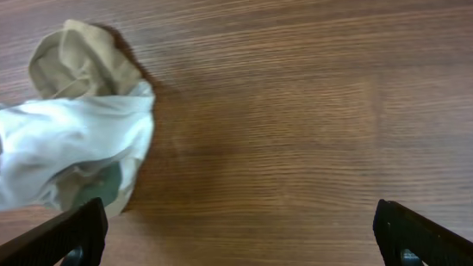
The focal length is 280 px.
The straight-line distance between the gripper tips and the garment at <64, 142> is eighteen centimetres.
